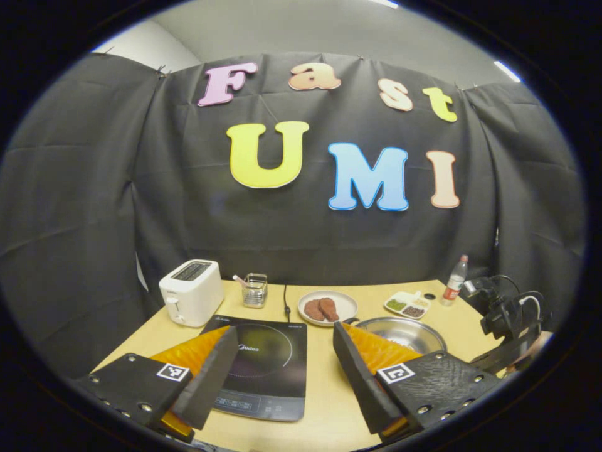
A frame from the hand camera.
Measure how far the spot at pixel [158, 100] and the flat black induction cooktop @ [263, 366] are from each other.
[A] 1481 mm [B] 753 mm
A
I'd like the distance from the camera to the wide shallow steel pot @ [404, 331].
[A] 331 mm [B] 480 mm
B
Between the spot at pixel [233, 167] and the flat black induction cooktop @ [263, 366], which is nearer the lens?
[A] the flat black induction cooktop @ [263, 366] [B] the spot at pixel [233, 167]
A
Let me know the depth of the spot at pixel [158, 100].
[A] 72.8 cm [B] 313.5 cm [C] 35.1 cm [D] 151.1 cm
A
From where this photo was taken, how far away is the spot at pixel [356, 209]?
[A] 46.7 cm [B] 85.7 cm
B
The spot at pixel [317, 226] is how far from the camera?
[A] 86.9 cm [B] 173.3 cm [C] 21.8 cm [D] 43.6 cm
A
